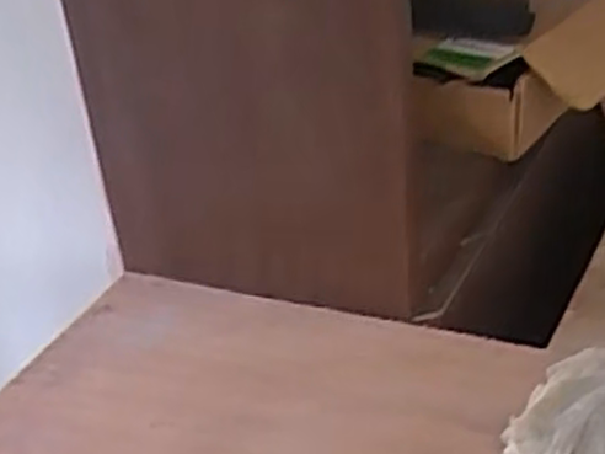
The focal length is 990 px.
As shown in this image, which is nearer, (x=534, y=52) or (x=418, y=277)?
(x=418, y=277)

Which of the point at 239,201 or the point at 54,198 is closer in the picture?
the point at 239,201

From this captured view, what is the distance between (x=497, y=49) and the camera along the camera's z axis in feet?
2.451

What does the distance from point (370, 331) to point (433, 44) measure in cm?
23.1

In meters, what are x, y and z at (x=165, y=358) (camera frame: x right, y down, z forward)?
(-0.094, 0.090, 0.685)

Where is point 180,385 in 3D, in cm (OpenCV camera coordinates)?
(-8.0, 10.4, 65.2)

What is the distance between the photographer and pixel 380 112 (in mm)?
769

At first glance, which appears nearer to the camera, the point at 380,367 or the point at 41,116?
the point at 380,367

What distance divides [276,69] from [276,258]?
20.3 centimetres

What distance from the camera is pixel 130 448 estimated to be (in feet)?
2.022

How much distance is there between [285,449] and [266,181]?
28.7 centimetres

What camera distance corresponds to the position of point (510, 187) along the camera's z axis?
0.800 metres

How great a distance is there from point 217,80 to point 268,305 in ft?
0.577

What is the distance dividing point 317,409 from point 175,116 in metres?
0.285

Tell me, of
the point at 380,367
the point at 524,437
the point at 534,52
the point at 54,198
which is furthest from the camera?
the point at 54,198

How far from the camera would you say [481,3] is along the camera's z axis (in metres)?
0.747

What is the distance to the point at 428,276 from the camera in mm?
687

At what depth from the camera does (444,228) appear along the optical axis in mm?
742

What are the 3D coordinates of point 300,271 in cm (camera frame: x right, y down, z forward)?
(-0.1, 3.9, 87.7)

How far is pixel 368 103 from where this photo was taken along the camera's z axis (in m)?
0.762

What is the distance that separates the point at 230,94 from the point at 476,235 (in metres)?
0.220

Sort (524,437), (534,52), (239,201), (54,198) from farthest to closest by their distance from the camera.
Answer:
(54,198) > (239,201) > (534,52) > (524,437)

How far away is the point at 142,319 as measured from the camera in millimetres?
735
